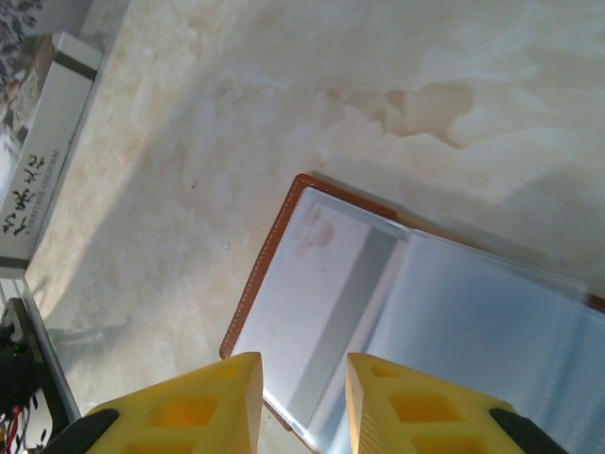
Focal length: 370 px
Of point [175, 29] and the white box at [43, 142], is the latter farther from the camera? Yes
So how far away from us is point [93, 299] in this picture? 30.3 centimetres or so.
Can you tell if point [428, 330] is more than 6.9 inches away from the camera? No
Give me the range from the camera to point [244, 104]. Around 23.3 centimetres.
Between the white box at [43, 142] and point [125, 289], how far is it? About 23.1 centimetres, straight-line.
